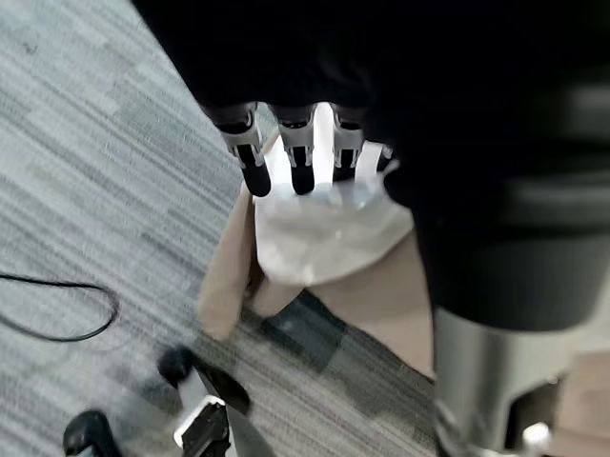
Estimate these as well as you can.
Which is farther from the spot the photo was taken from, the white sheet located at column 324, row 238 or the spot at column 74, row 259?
The spot at column 74, row 259
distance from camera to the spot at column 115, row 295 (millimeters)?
548 mm
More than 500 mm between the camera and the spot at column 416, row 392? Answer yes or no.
Yes
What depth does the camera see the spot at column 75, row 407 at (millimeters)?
492 mm
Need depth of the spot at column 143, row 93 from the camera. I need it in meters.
0.661 m
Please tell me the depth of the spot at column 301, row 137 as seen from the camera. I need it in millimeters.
142 mm
